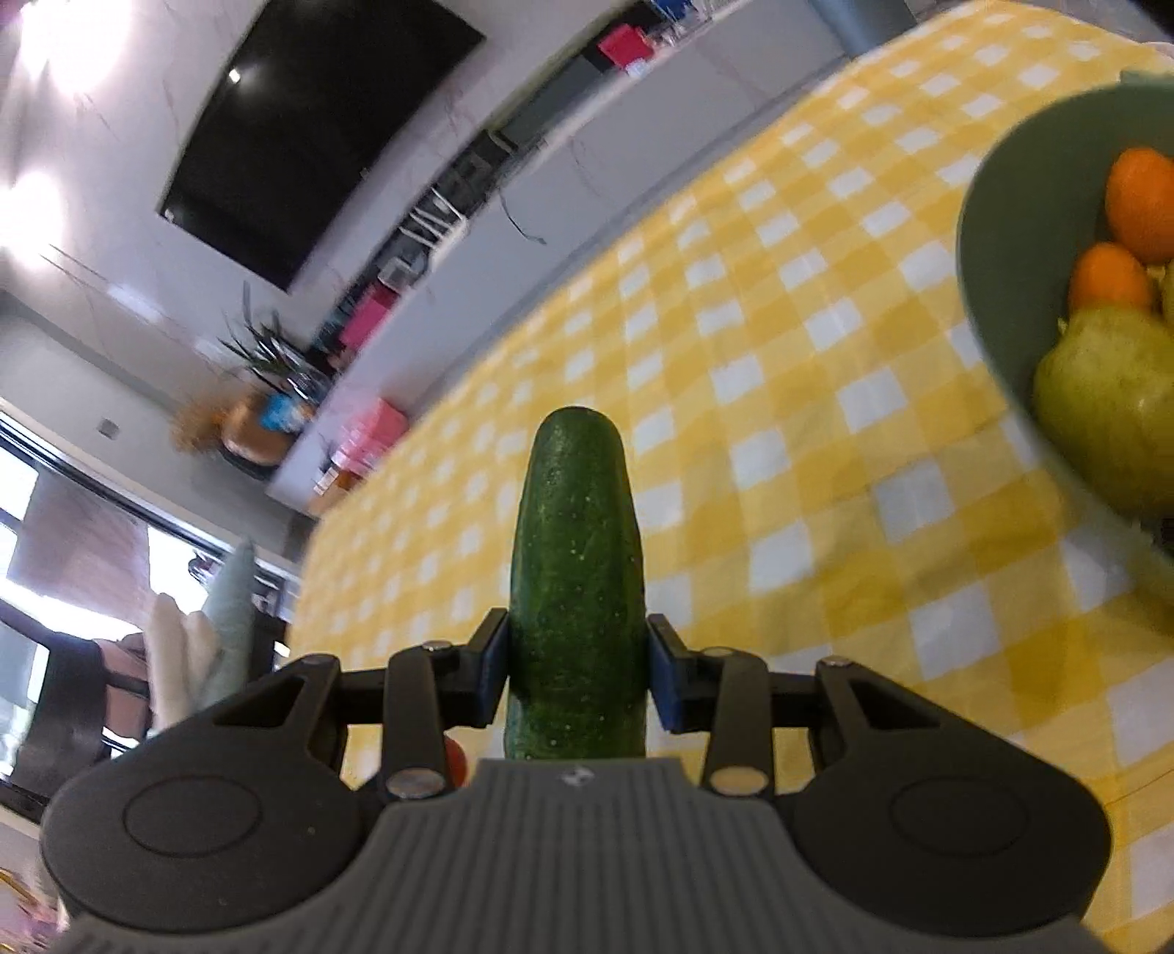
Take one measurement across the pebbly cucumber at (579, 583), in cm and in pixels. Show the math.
Actual size: about 3.1 cm
Edges: (511, 581), (643, 585)
Size in the image = sqrt((643 - 511)^2 + (585 - 581)^2) = 132 px
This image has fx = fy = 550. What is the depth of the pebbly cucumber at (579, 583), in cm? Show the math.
Depth = focal length * actual size / size in the image = 550 * 3.1 / 132 = 12.9 cm
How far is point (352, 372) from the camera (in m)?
1.957
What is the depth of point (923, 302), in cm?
20.9
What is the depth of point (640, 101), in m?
1.216
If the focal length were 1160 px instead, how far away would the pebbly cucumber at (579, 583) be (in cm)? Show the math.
Depth = focal length * actual size / size in the image = 1160 * 3.1 / 132 = 27.2 cm
